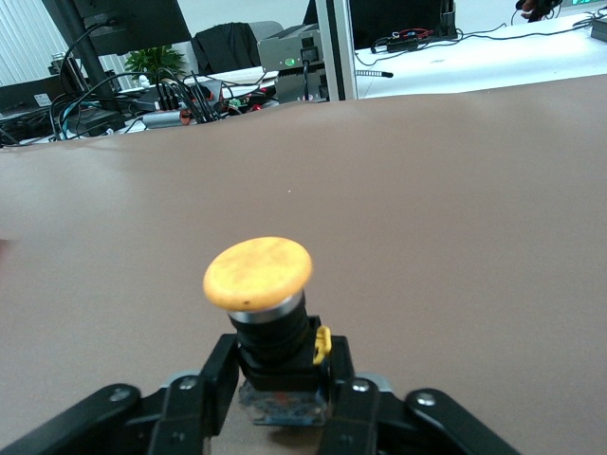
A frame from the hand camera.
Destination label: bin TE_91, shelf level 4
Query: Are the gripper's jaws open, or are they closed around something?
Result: The gripper is closed around a black object with a round yellow top.
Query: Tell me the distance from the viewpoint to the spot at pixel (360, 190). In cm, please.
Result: roughly 33.5 centimeters
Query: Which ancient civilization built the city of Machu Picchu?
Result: Machu Picchu was built by the Inca.
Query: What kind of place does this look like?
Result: An office or lab workspace
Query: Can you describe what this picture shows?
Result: A black gripper holds a push-button-like part with a yellow top over a brown surface, with cables, monitors and other electronics on white desks behind it.
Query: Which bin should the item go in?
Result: The item should go in bin TE_91.
